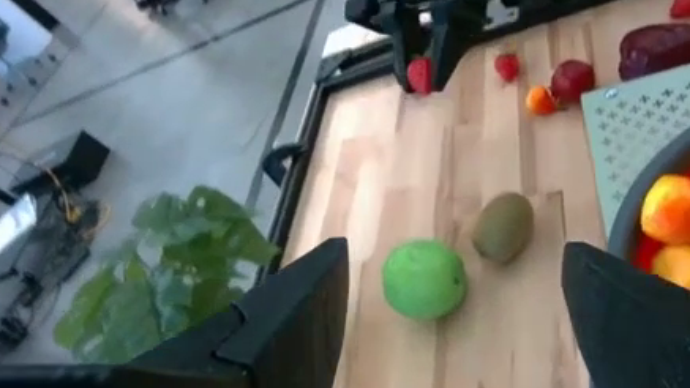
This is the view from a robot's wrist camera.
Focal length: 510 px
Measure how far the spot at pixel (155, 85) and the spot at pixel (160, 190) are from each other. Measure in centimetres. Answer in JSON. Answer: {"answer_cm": 123.7}
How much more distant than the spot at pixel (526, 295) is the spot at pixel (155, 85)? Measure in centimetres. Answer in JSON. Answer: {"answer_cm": 332.0}
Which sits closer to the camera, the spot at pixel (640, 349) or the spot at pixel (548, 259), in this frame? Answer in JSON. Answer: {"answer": "spot at pixel (640, 349)"}
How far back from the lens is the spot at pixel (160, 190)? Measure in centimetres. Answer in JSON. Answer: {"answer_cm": 286.5}
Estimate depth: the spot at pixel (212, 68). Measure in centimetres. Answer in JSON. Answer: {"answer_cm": 344.3}
